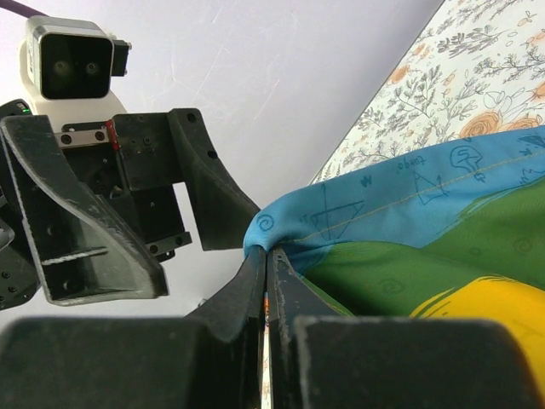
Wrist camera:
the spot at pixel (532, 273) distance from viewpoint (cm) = 16.1
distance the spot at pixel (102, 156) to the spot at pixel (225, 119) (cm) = 40.1
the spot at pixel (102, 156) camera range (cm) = 22.7
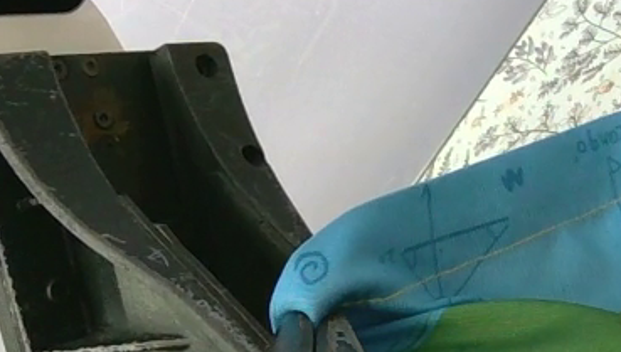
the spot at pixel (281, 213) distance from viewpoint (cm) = 19.2
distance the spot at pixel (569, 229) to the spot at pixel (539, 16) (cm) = 39.1
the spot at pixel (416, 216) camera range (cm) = 16.1
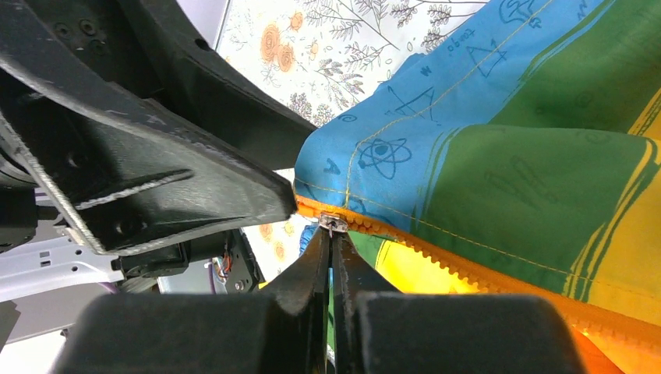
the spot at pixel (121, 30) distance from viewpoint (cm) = 14.4
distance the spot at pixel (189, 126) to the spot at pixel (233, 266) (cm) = 41.5
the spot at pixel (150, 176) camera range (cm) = 12.4
